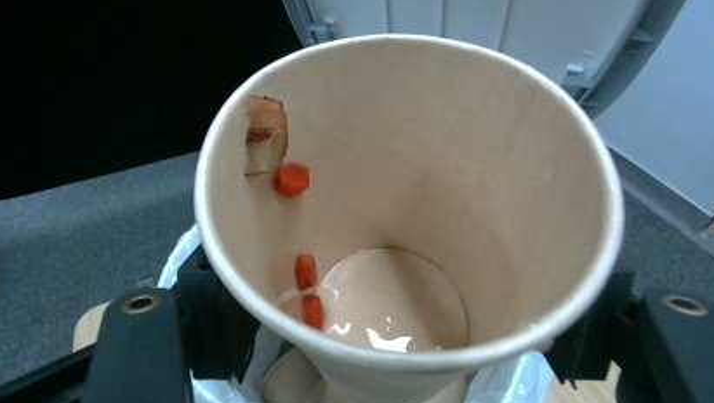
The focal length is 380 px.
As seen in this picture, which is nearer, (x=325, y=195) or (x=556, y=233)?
(x=556, y=233)

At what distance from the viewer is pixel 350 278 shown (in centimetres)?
16.7

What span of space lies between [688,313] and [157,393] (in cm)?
8.2

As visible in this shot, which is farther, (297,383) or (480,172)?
(297,383)

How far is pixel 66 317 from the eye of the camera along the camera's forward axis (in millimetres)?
1079

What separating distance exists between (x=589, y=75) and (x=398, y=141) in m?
0.127

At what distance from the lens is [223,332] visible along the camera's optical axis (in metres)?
0.075

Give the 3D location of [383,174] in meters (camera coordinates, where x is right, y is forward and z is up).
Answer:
(0.010, 0.142, 0.010)

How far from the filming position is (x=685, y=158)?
4.195ft

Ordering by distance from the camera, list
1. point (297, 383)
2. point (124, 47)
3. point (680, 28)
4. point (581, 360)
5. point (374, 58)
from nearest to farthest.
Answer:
point (581, 360) < point (374, 58) < point (297, 383) < point (124, 47) < point (680, 28)

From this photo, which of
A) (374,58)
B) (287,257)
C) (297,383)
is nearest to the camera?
(374,58)

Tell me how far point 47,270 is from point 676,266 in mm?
2005

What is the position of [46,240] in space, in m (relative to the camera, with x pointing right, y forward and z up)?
(-1.065, 1.273, -0.134)

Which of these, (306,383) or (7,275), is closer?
(306,383)

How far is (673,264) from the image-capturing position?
1.206m

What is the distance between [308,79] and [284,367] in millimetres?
272

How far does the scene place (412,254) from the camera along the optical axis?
174 millimetres

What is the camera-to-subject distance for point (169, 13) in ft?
3.194

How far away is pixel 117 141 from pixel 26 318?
22.89 inches

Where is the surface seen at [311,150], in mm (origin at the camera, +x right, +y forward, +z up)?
(-13, 111, 15)

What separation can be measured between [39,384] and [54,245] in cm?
154.5

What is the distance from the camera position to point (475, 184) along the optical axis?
0.119 meters

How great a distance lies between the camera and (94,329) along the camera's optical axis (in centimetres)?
42.7
